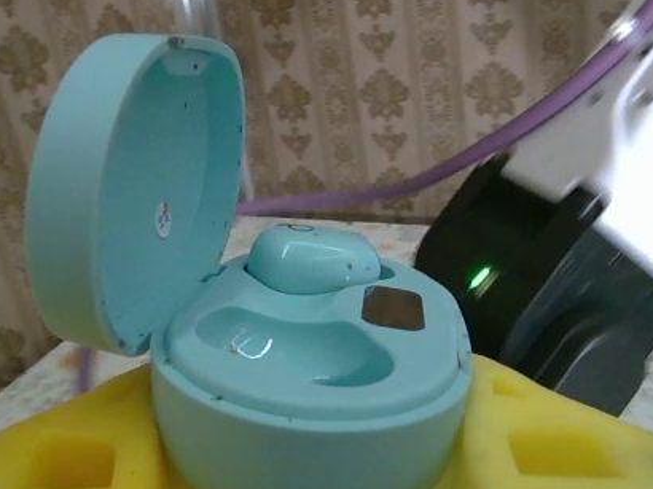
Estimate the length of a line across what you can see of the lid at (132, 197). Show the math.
Real span: about 3.5 cm
Edges: (112, 348), (154, 36)
Span in the image = sqrt((154 - 112)^2 + (348 - 36)^2) = 315 px
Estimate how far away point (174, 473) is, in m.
0.072
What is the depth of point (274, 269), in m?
0.088
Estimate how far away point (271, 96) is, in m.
0.889
